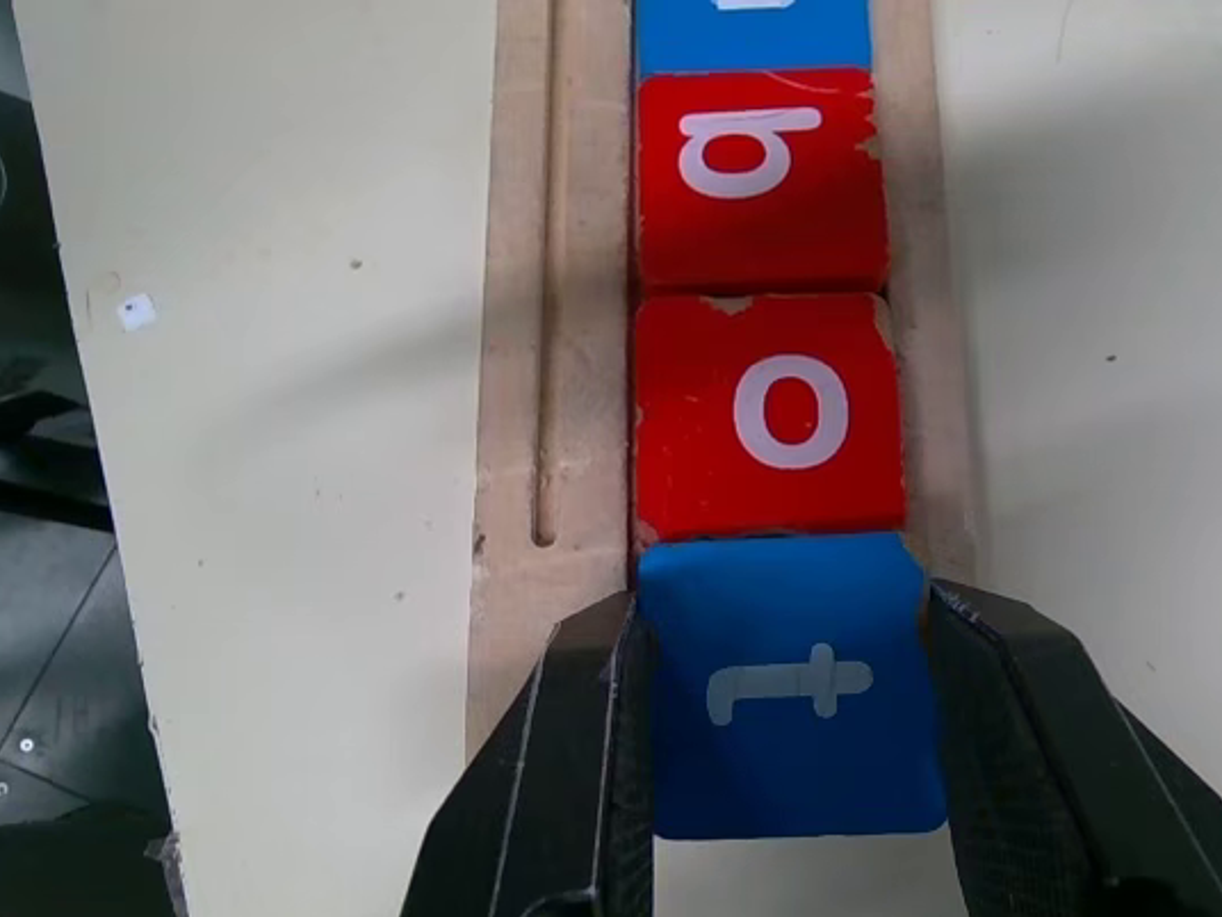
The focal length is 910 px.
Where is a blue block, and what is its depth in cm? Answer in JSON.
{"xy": [824, 747], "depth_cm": 9.3}
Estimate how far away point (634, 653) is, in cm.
8.6
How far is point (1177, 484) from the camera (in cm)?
11.7
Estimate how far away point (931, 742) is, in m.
0.093
